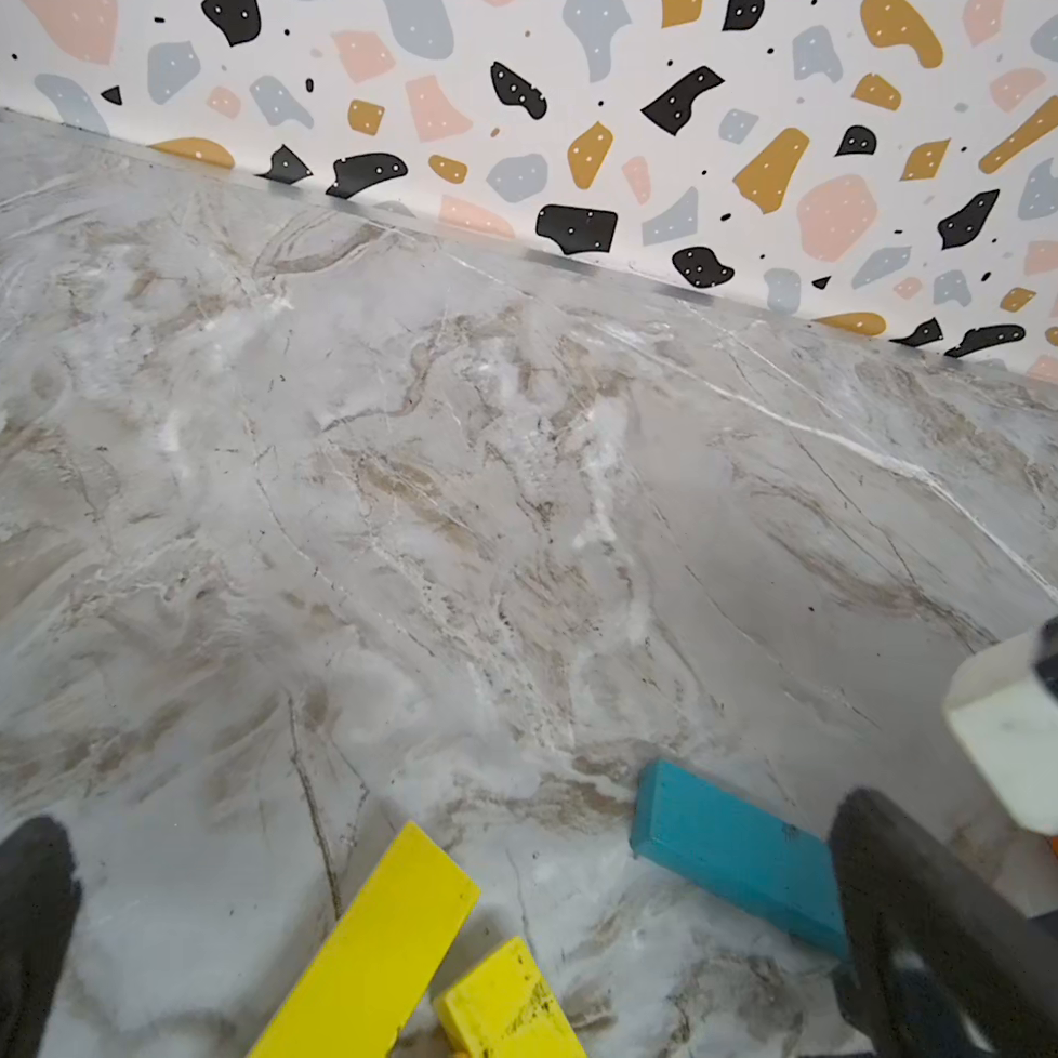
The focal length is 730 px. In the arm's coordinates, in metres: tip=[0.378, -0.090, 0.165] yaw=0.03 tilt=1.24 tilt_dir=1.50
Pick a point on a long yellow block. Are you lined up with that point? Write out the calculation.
Long yellow block: pixel (355, 996)
Where the gripper would land if lowered vertically: (281, 1014)
Error right in the image ≈ 0.020 m
Error up in the image ≈ 0.004 m
Image right, in the arm's axes = (cos(yaw), sin(yaw)) = (cos(0.03), sin(0.03)) = (1.000, 0.030)
Image up, in the arm's axes = (-sin(yaw), cos(yaw)) = (-0.030, 1.000)
Move = error right × image right + error up × image up = 0.020 × (1.000, 0.030) + 0.004 × (-0.030, 1.000) = (0.020, 0.005) m
Target = tip + move = (0.378, -0.090) + (0.020, 0.005) = (0.398, -0.085) m
Distance to move = √(0.020² + 0.005²) = 0.021 m
Lined up (within 0.02 m)? 0.021 ≥ 0.02, so no
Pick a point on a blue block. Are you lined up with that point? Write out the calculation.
Blue block: pixel (723, 844)
Where the gripper would land if lowered vertically: (281, 1014)
Error right in the image ≈ 0.147 m
Error up in the image ≈ 0.049 m
Image right, in the arm's axes = (cos(yaw), sin(yaw)) = (cos(0.03), sin(0.03)) = (1.000, 0.030)
Image up, in the arm's axes = (-sin(yaw), cos(yaw)) = (-0.030, 1.000)
Move = error right × image right + error up × image up = 0.147 × (1.000, 0.030) + 0.049 × (-0.030, 1.000) = (0.146, 0.053) m
Target = tip + move = (0.378, -0.090) + (0.146, 0.053) = (0.524, -0.037) m
Distance to move = √(0.146² + 0.053²) = 0.155 m
Lined up (within 0.02 m)? 0.155 ≥ 0.02, so no
